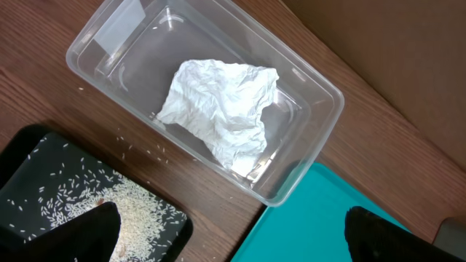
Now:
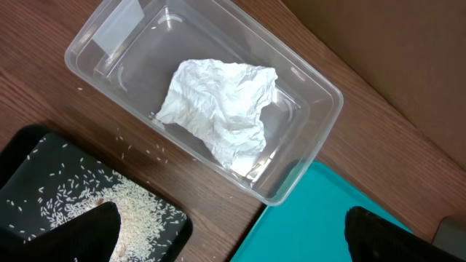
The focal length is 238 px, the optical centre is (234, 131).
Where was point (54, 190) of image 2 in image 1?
[55, 190]
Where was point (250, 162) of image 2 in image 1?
[251, 163]
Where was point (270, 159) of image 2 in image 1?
[271, 159]
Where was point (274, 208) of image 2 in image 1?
[275, 209]
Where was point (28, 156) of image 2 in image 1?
[28, 156]
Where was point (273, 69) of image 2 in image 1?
[274, 70]
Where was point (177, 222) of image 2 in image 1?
[177, 222]
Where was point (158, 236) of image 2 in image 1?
[158, 237]
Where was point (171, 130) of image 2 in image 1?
[172, 130]
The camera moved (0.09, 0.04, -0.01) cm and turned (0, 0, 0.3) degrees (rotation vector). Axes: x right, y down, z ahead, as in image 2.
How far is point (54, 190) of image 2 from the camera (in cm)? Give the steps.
In image 1: (55, 190)
Lens distortion: small
With the camera's turn undone = (55, 190) rotated by (0, 0, -0.3) degrees = (55, 191)
Parallax in x = 55 - 54 = 1 px, too small to triangulate
Depth by eye ≈ 34.1 cm
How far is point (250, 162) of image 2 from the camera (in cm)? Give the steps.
In image 1: (251, 163)
Lens distortion: small
With the camera's turn undone = (251, 163) rotated by (0, 0, -0.3) degrees = (251, 163)
Parallax in x = 251 - 250 = 1 px, too small to triangulate
Depth by eye ≈ 40.1 cm
